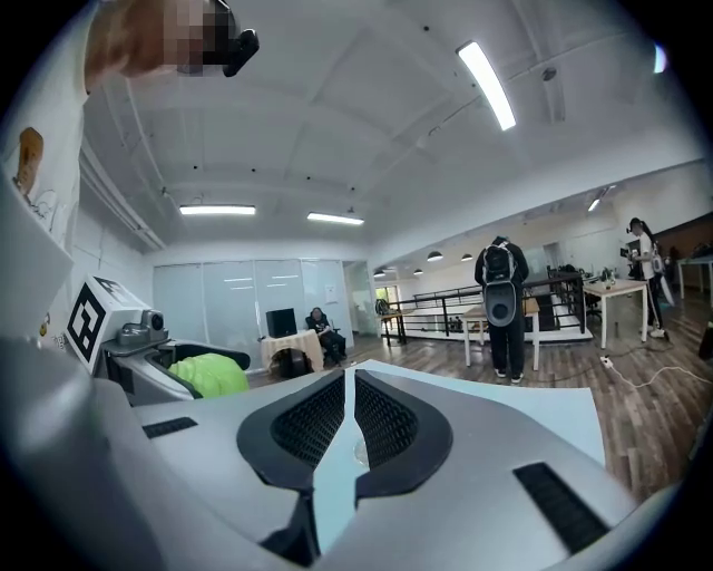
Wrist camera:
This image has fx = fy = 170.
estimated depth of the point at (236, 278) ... 3.07 meters
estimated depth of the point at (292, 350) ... 3.21 meters
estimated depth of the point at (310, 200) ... 3.52 meters
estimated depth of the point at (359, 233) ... 4.83 meters
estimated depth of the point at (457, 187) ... 2.70 meters
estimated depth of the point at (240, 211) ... 2.25 meters
